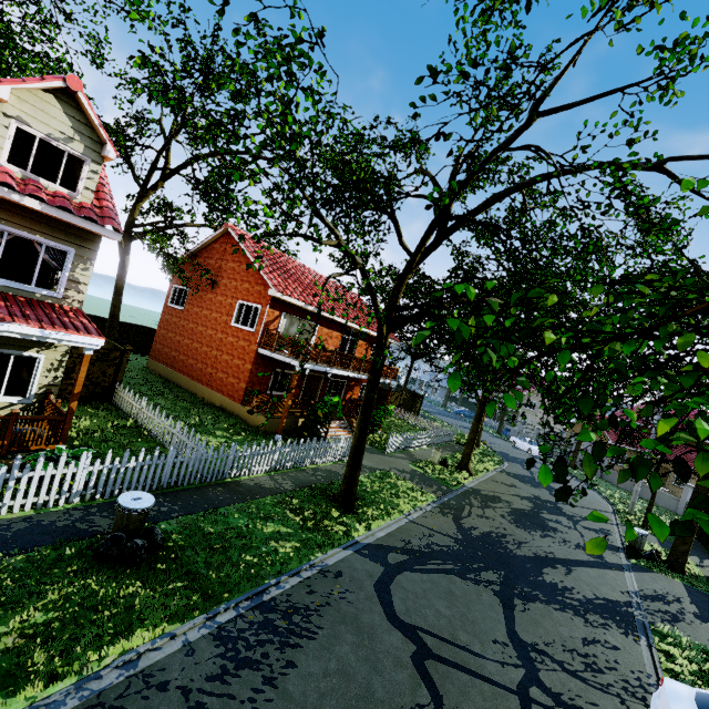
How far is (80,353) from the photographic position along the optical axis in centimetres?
1342

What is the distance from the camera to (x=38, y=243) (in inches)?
364

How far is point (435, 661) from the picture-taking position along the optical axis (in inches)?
261

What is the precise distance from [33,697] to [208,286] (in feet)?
62.8

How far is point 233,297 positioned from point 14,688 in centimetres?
1700

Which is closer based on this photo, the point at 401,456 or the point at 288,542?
the point at 288,542

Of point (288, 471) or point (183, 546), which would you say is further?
point (288, 471)

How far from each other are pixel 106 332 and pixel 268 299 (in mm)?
12177

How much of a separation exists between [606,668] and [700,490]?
37.3 ft

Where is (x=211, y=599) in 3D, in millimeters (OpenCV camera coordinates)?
(-2608, 4461, 6445)

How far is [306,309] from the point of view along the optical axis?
65.6 ft

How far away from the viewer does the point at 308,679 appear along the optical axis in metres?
5.56

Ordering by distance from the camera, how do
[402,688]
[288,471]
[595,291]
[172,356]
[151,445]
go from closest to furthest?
[595,291] → [402,688] → [151,445] → [288,471] → [172,356]

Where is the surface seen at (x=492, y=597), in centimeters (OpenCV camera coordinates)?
(359, 632, 922)

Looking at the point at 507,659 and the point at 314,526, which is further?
the point at 314,526

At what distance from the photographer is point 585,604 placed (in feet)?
33.7

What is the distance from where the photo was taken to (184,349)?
2136 cm

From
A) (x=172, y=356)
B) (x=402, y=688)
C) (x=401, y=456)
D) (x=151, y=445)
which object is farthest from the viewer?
(x=172, y=356)

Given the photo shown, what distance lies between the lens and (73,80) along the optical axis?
867 centimetres

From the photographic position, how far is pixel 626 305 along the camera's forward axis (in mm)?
3527

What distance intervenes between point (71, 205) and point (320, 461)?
11.9 m

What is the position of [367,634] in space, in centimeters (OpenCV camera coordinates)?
(24, 538, 681)

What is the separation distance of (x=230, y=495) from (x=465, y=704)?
722 cm
